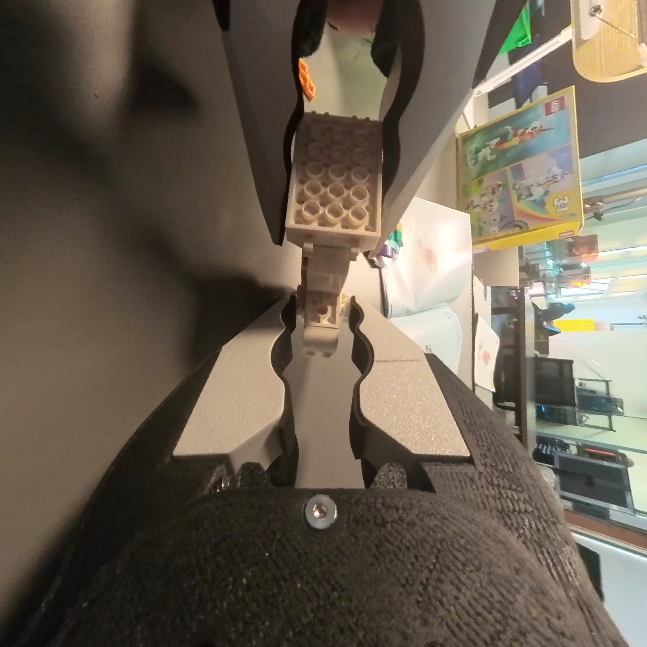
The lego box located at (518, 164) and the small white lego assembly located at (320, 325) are forty-four centimetres apart.
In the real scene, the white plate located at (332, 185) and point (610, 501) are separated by two hundred twenty-four centimetres, point to point.
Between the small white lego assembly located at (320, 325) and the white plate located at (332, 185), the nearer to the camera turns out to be the white plate.
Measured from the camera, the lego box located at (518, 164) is thirty-eight centimetres away.
